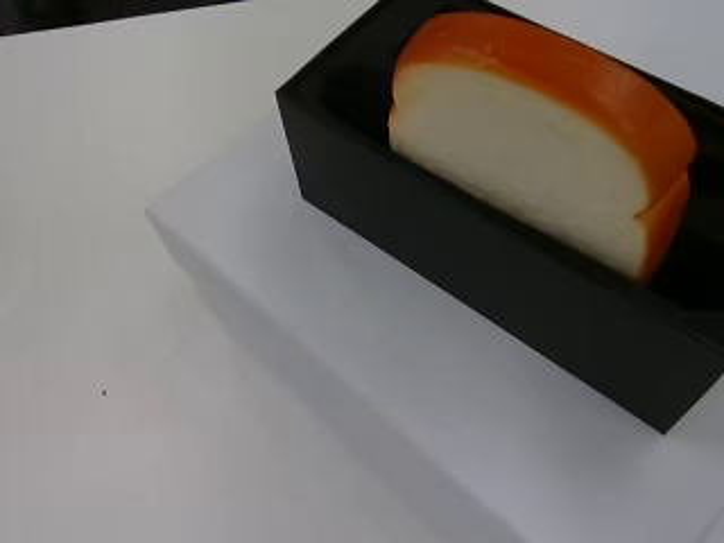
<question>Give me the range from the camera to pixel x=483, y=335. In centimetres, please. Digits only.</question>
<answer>29.6</answer>
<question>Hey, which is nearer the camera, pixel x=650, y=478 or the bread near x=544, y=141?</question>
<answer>bread near x=544, y=141</answer>
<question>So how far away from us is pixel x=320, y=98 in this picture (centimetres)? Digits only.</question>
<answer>28.3</answer>
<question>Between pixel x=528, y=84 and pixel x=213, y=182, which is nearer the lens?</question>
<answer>pixel x=528, y=84</answer>
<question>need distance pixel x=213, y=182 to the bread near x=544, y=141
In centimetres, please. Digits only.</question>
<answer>19.3</answer>
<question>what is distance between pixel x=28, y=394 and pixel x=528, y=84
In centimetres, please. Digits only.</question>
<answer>35.1</answer>
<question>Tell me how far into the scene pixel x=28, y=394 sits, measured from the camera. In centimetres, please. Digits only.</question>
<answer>41.4</answer>
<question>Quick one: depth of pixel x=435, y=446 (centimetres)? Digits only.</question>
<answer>27.6</answer>
